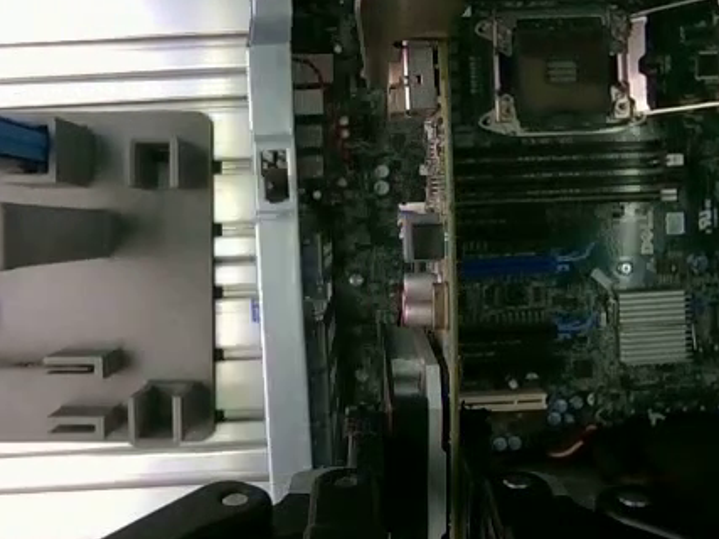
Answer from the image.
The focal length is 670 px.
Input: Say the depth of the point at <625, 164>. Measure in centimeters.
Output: 39.5 centimeters.
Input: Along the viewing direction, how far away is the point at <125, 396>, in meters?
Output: 0.425 meters.
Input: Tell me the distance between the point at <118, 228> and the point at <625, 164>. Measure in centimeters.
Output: 31.7 centimeters.
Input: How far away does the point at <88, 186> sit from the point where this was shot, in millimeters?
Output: 418 millimeters.
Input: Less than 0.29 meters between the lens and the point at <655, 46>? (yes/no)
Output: No.
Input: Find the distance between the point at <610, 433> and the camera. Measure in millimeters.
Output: 369 millimeters.
